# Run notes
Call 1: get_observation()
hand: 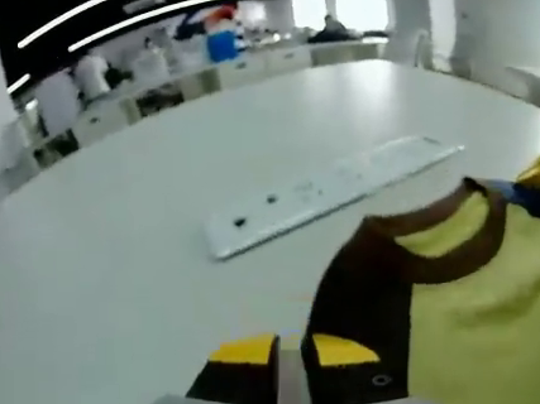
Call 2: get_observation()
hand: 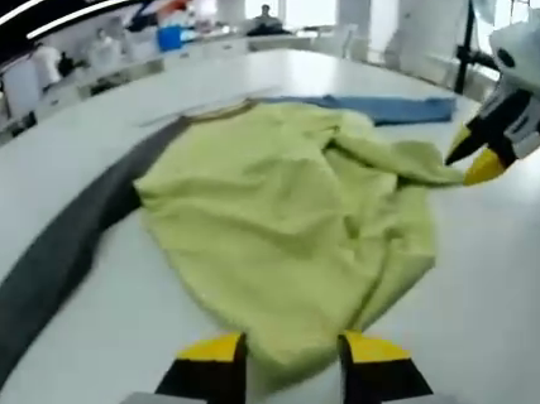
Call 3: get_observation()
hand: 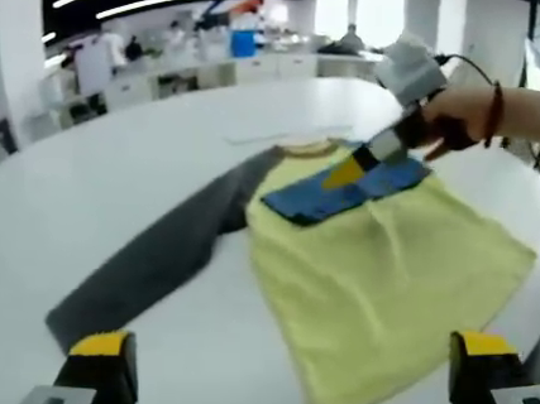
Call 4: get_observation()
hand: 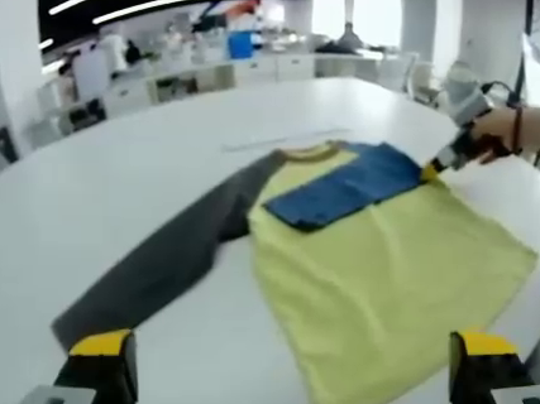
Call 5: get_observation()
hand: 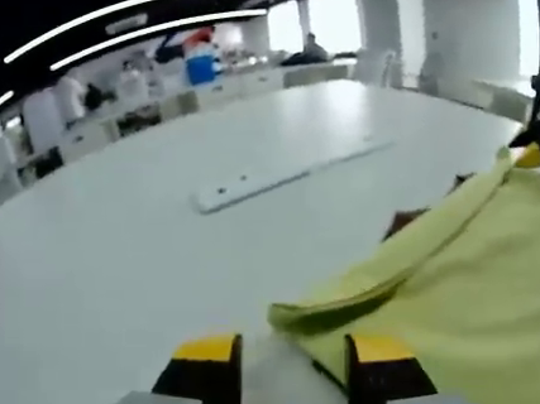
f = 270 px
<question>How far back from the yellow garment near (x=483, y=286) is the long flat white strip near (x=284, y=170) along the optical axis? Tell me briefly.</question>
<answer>Around 19.0 centimeters deeper.</answer>
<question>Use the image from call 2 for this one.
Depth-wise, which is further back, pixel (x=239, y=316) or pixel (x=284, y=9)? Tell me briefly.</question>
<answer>Pixel (x=284, y=9), I'd say.</answer>
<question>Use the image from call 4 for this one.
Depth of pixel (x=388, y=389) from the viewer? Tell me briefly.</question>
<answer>Around 16.5 centimeters.</answer>
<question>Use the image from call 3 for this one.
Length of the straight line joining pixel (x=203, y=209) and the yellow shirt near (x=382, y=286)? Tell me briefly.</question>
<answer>Looks like 24.5 centimeters.</answer>
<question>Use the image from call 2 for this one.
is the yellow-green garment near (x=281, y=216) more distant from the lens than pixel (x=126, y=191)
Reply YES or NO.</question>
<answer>NO</answer>
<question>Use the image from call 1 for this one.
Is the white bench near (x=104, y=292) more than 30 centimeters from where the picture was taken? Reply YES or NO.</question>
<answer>NO</answer>
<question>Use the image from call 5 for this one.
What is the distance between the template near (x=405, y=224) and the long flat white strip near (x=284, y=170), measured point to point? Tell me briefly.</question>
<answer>Looks like 16.0 centimeters.</answer>
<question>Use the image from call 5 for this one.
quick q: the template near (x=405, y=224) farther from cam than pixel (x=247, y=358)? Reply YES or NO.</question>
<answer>YES</answer>
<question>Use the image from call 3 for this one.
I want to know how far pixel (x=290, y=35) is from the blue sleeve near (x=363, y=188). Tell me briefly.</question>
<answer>That's roughly 589.3 centimeters.</answer>
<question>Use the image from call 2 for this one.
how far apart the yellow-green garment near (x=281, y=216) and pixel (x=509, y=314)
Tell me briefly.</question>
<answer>That's roughly 18.2 centimeters.</answer>
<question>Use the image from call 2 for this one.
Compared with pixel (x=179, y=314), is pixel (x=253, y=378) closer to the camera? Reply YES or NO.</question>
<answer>YES</answer>
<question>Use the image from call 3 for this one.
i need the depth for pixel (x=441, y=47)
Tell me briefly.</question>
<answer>Close to 311.1 centimeters.</answer>
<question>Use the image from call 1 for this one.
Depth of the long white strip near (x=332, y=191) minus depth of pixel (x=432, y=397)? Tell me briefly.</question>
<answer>14.1 centimeters behind.</answer>
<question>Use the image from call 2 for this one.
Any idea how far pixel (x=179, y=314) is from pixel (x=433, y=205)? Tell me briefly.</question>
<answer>21.4 centimeters or so.</answer>
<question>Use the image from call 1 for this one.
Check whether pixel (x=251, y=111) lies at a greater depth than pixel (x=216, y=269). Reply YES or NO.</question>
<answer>YES</answer>
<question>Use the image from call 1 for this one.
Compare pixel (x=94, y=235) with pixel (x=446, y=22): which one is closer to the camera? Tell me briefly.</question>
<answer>Pixel (x=94, y=235) is the nearer one.</answer>
